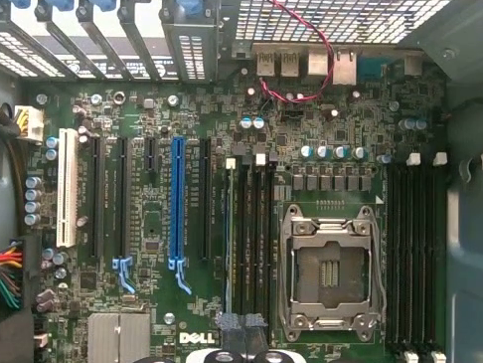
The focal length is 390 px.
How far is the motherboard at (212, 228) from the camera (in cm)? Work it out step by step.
Actual size ≈ 31.4 cm
Edges: (32, 230), (439, 227)
Size in the image = sqrt((439 - 32)^2 + (230 - 227)^2) = 407 px
Distance = focal length * actual size / size in the image = 390 * 31.4 / 407 = 30.1 cm
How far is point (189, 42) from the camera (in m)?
0.21
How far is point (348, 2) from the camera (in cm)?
21.0
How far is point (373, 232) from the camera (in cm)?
29.7
